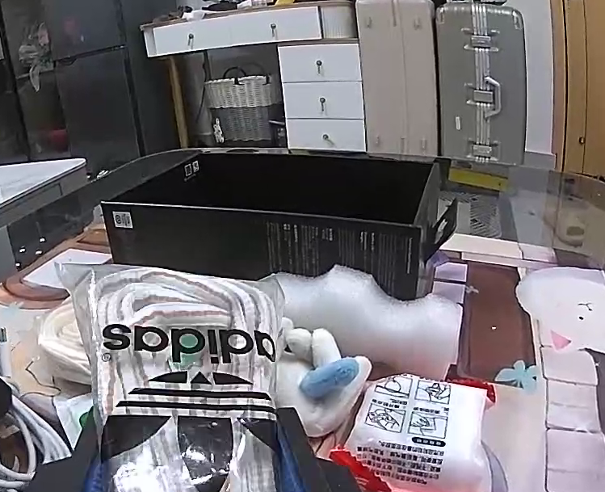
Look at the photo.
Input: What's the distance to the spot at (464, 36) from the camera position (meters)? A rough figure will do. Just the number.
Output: 1.68
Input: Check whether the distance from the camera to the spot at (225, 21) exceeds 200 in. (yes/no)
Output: no
